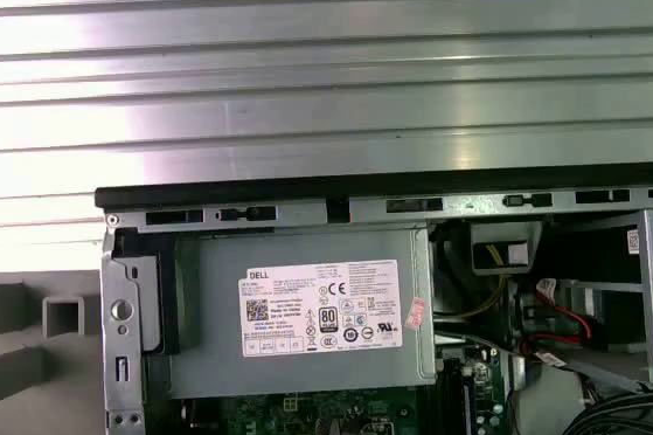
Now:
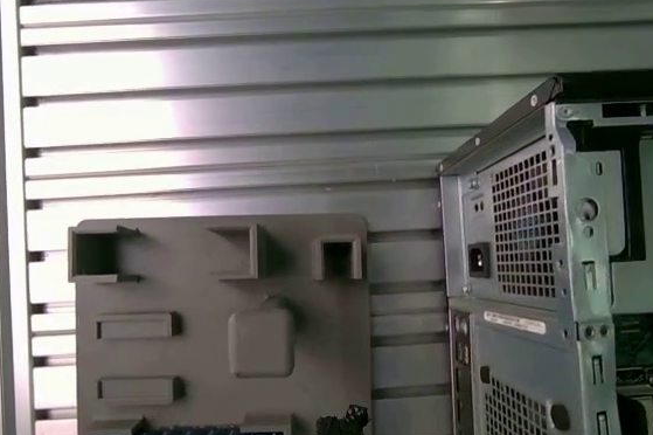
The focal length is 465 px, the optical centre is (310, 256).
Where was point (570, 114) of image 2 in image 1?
[117, 221]
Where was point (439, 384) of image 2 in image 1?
hidden
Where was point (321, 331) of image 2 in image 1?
[74, 379]
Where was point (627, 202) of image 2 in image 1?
[162, 302]
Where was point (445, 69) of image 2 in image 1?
[198, 132]
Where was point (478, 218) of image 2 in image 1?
hidden
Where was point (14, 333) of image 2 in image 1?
out of view
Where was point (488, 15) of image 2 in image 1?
[241, 80]
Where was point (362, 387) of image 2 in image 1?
hidden
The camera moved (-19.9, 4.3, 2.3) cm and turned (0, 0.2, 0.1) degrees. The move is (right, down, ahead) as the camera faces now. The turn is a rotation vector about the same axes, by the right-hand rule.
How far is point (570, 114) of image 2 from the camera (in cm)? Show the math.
Match in image 1: (117, 221)
Lens distortion: small
Without the rotation = (117, 221) rotated by (0, -0.2, -0.1) degrees = (115, 221)
Disparity in x = 115 - 570 = -455 px
Pixels from centre = 115 - 310 = -195 px
Depth = (focal length · move right - pixels from centre · move ahead) / disparity = (465 · (-19.9) - (-195) · 2.3) / (-455) = (-9253.5 - (-448.5)) / (-455) = -8805 / (-455) = 19.4 cm
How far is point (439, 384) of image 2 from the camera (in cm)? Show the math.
Match in image 1: hidden, so can't triangulate
Depth by eye ≈ 35.2 cm
